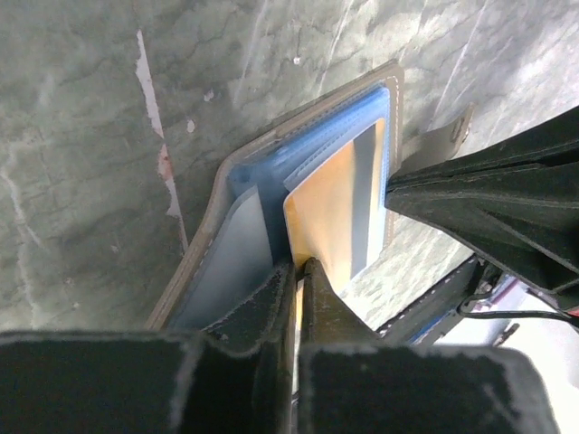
quick check: the spot at (x=450, y=300) or the spot at (x=129, y=117) closer to cam?
=> spot at (x=129, y=117)
quick check: the spot at (x=488, y=104) or the spot at (x=341, y=254) closer to cam?
=> spot at (x=341, y=254)
quick check: the spot at (x=7, y=325) or the spot at (x=419, y=167) closer to cam?
=> spot at (x=7, y=325)
How far is the spot at (x=560, y=118) from me, looking through this camera? In mm, please.
=> 127
How far do you reckon the spot at (x=450, y=300) is from the spot at (x=419, y=167)? In mm, please.
=> 225
What is the direct line distance between the spot at (x=129, y=117) and the spot at (x=488, y=104)? In mm, please.
=> 186
